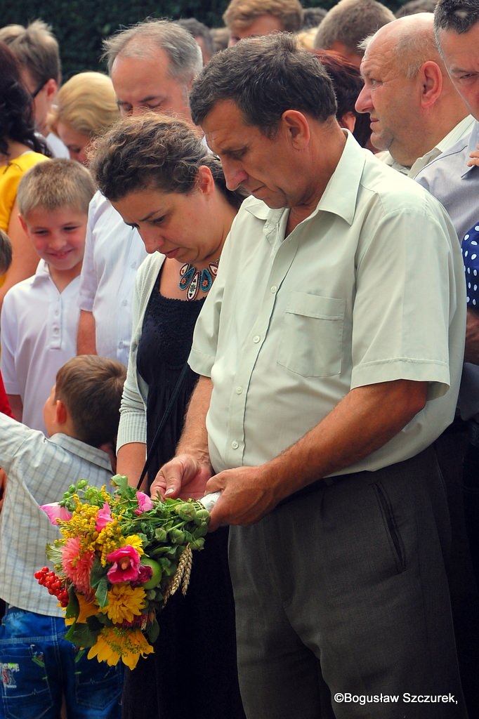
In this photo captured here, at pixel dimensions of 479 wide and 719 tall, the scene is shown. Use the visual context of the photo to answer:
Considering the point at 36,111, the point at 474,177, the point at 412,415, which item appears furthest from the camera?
the point at 36,111

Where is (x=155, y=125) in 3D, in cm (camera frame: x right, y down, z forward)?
(-26, -73, 567)

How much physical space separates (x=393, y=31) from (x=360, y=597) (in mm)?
2465

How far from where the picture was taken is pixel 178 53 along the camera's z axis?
772 centimetres

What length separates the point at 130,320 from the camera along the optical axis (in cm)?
731

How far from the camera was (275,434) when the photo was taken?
4.58 metres

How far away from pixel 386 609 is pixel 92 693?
7.00ft

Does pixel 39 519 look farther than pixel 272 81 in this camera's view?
Yes

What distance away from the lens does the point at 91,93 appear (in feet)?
32.6

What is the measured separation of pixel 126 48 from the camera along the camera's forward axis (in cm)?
774

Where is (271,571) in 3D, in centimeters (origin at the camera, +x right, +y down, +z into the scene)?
(8, 55, 472)

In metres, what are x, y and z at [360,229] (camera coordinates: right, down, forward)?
(0.30, -0.32, 4.45)

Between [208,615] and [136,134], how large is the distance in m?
1.55

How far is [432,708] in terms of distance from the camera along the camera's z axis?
14.7ft

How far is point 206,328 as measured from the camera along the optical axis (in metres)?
5.31

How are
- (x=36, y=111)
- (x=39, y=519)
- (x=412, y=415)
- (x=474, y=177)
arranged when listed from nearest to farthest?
(x=412, y=415) → (x=474, y=177) → (x=39, y=519) → (x=36, y=111)

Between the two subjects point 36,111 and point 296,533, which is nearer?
point 296,533

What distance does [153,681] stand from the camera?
5898mm

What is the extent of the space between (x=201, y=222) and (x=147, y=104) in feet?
6.61

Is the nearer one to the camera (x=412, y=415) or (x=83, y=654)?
(x=412, y=415)

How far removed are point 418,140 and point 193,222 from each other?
90cm

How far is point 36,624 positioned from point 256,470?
1978mm

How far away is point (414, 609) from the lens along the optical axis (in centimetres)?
446
